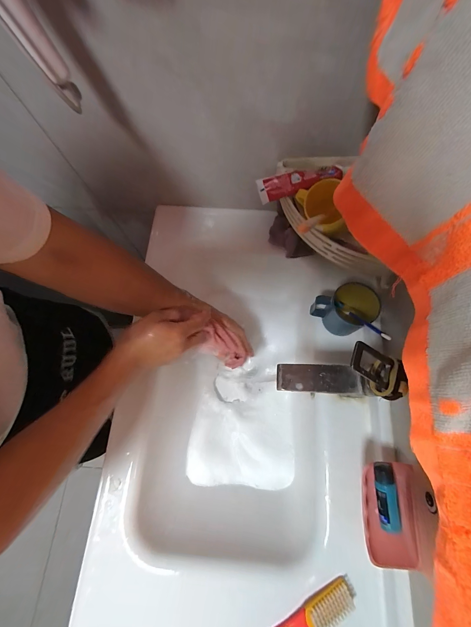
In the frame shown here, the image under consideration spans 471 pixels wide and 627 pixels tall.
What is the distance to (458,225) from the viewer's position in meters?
0.143

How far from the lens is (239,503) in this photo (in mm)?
516

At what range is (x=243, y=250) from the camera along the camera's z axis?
2.004ft

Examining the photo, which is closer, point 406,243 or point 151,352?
point 406,243

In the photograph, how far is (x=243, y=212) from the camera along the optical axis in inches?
23.80

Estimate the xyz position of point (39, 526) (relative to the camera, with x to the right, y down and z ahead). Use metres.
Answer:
(-1.038, 1.140, 1.376)

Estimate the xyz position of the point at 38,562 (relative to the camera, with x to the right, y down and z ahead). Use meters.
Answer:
(-0.984, 1.255, 1.297)

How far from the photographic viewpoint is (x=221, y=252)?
2.054ft

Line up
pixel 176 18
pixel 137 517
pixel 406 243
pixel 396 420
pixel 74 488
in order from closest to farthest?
1. pixel 406 243
2. pixel 176 18
3. pixel 396 420
4. pixel 137 517
5. pixel 74 488

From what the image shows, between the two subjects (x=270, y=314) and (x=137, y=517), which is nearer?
(x=137, y=517)

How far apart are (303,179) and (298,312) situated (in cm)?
28.8

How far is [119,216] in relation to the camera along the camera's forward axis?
663 mm

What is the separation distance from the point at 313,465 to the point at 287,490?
0.076m

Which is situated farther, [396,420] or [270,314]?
[270,314]

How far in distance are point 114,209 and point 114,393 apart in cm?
48.9

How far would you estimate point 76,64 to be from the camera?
0.375m

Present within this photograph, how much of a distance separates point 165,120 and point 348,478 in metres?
0.760

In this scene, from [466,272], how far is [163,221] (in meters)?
0.595

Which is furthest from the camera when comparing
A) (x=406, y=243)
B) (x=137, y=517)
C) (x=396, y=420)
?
(x=137, y=517)

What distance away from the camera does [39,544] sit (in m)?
1.341

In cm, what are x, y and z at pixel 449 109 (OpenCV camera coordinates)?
(11.0, -10.4, 12.3)

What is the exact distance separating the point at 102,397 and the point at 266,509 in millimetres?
409

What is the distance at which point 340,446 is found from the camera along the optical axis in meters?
0.541
